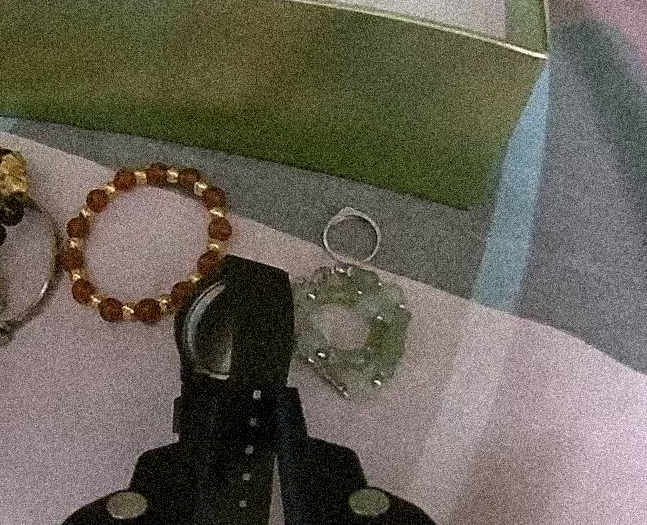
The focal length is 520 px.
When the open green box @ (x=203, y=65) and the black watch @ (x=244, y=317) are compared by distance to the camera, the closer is the black watch.
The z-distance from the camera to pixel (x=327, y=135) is 16.0 centimetres.
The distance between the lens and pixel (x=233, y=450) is 11.1 centimetres.
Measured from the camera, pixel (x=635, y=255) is 17.1 centimetres away.
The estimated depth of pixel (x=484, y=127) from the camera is 13.8 centimetres.
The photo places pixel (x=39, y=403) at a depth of 14.0 centimetres.
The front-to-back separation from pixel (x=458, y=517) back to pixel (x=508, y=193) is 4.7 centimetres.
